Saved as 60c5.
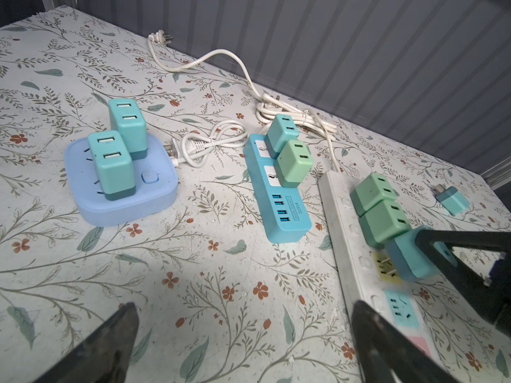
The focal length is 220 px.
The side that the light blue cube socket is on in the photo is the left.
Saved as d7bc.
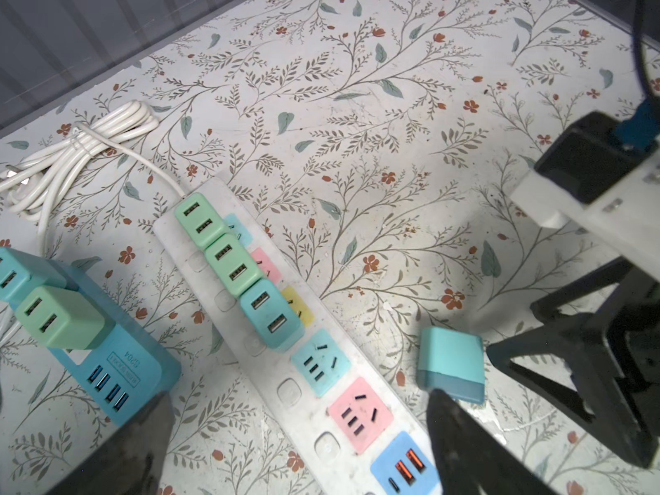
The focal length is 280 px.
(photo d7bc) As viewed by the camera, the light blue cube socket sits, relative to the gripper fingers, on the right.
